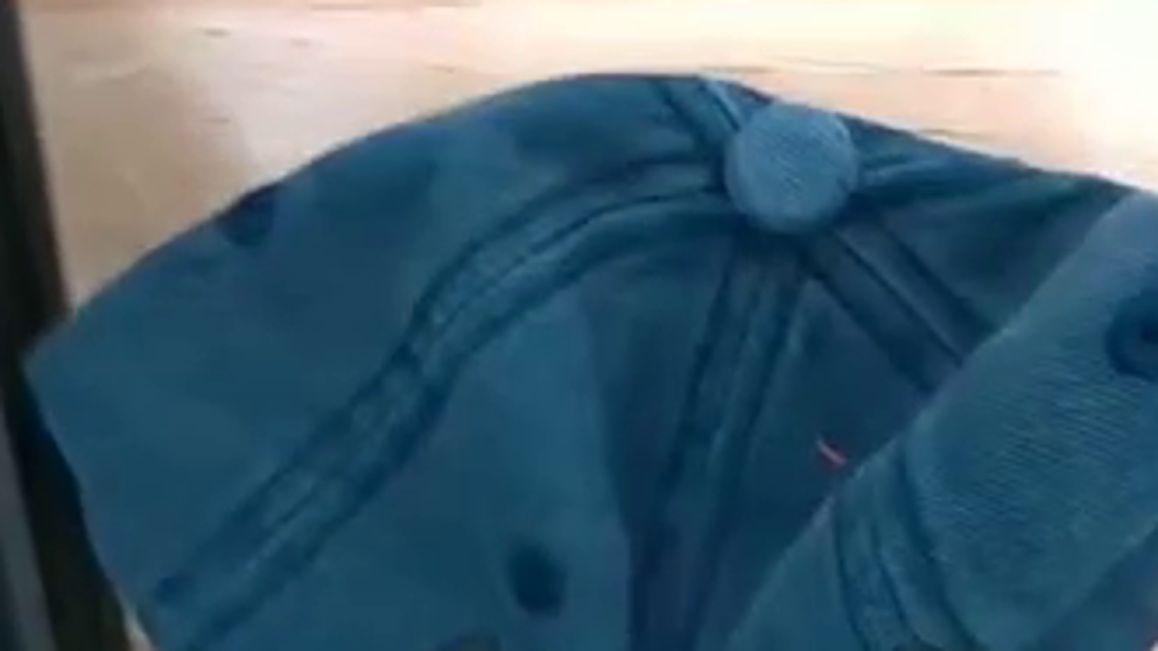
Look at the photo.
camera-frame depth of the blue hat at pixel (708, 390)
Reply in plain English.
The blue hat at pixel (708, 390) has a depth from the camera of 0.169 m.
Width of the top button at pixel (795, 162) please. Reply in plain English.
The top button at pixel (795, 162) is roughly 0.018 m across.
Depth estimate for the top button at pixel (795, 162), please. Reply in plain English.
Along the camera's viewing axis, the top button at pixel (795, 162) is 0.158 m out.
